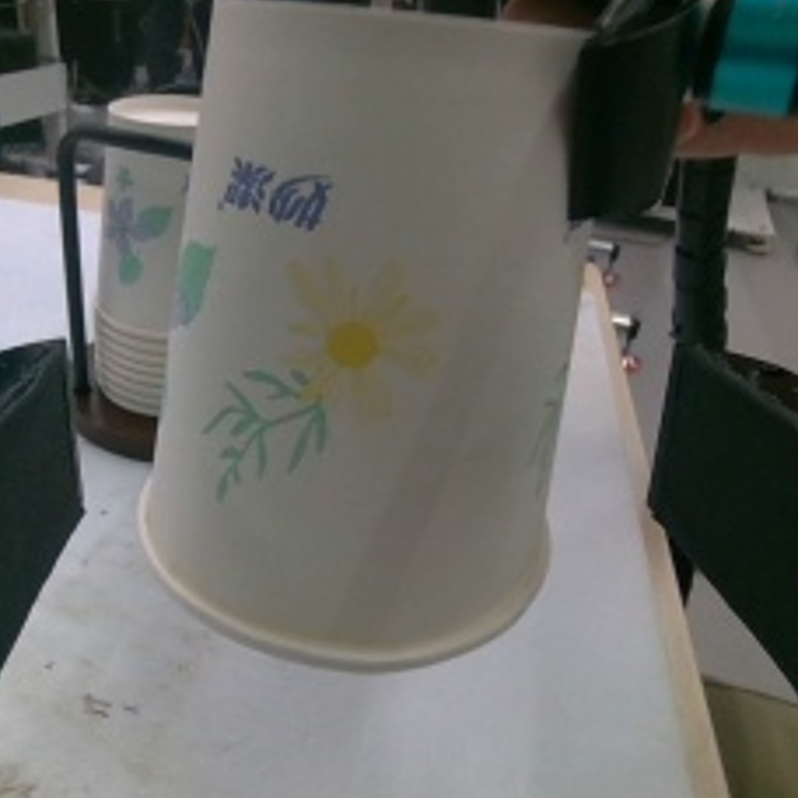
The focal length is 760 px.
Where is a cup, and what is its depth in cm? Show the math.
Position in the image: (383, 260)
Endpoints: (328, 662), (407, 16)
Span in pixels = sqrt((407 - 328)^2 + (662 - 16)^2) = 651 px
Physical span ≈ 7.2 cm
Distance = focal length * physical span / span in pixels = 760 * 7.2 / 651 = 8.4 cm
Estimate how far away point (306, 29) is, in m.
0.074
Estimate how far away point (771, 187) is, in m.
3.353
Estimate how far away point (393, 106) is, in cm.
7.3
